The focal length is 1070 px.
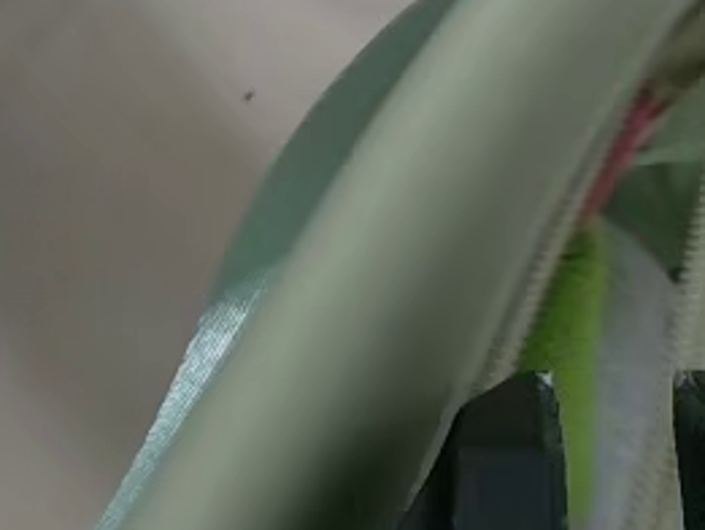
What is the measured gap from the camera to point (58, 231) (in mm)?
256

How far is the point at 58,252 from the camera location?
0.830 ft

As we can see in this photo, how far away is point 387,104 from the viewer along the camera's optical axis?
0.345ft

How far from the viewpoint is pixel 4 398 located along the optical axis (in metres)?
0.234

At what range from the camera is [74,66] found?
11.05 inches

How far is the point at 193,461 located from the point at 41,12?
225 millimetres

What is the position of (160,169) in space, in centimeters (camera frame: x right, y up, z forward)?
(-4.5, 2.3, 26.9)

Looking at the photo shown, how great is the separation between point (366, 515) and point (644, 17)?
2.41 inches

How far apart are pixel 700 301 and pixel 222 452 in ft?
0.185

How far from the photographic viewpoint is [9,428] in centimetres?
23.1

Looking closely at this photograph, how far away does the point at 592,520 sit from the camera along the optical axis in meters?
0.114

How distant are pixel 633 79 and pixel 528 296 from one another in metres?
0.028

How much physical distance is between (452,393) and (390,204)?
19 millimetres

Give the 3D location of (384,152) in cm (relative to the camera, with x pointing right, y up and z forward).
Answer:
(0.3, 1.0, 10.1)

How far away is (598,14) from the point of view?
0.363ft

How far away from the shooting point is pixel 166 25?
0.292 meters

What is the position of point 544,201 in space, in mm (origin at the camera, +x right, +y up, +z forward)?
(19, 6, 107)
